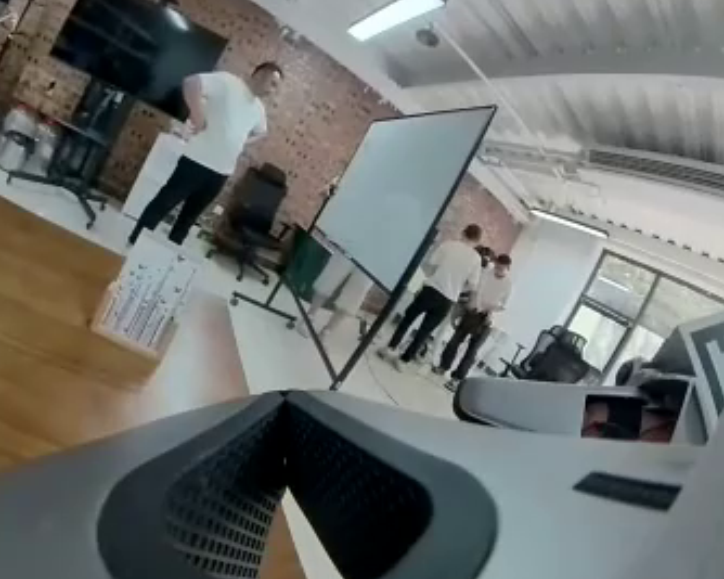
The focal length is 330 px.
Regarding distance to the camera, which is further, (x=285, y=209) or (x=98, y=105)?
(x=285, y=209)

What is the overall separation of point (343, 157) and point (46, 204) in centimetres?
292.2

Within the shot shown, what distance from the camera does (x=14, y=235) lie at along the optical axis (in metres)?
0.306

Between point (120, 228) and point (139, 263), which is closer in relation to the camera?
point (139, 263)

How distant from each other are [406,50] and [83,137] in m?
3.258

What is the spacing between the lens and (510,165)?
408.6 cm

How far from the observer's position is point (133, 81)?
1.545 metres

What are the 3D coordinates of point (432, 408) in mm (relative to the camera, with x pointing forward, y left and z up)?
(2757, -591, -983)

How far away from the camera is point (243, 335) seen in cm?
200.5

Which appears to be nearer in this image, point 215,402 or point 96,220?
point 215,402

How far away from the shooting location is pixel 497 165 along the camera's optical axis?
13.970 feet

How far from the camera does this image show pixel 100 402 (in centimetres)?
24.7

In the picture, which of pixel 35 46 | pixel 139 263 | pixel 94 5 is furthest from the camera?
pixel 35 46

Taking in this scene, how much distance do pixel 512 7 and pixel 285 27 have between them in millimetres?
2101

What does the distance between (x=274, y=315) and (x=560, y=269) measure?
452.2cm

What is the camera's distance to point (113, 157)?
219.8 cm

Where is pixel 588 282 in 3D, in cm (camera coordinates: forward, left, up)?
(466.2, -337.5, -1.7)

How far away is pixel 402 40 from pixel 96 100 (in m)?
2.917

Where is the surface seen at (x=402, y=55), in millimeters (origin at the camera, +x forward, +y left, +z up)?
(3039, -550, 2498)

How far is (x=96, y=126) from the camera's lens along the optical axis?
1.699 meters

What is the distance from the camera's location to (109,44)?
1.351 meters

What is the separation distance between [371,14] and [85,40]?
6.984 ft

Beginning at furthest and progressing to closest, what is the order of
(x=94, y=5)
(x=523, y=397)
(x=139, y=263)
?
(x=94, y=5), (x=139, y=263), (x=523, y=397)
